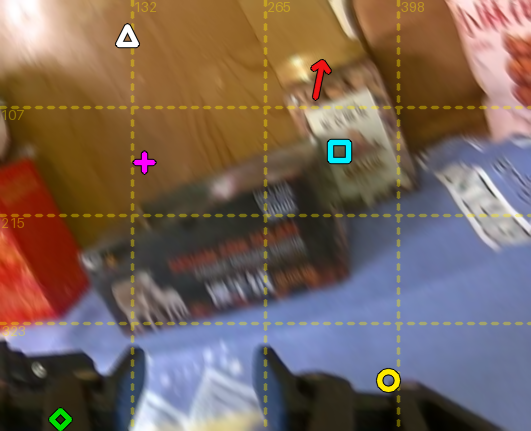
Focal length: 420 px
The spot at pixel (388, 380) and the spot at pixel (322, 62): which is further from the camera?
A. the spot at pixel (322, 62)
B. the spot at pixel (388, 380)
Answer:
A. the spot at pixel (322, 62)
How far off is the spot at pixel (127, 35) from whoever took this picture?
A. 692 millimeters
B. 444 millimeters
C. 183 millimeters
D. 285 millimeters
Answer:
B. 444 millimeters
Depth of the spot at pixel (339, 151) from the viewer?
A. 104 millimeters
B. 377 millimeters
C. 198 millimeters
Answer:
B. 377 millimeters
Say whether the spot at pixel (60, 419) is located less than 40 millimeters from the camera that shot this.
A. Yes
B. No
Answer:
B. No
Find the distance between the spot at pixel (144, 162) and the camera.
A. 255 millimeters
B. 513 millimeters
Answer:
B. 513 millimeters
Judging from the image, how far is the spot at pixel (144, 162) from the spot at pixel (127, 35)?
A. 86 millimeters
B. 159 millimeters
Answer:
B. 159 millimeters
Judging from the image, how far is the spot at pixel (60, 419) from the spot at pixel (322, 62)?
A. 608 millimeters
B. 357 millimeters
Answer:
B. 357 millimeters
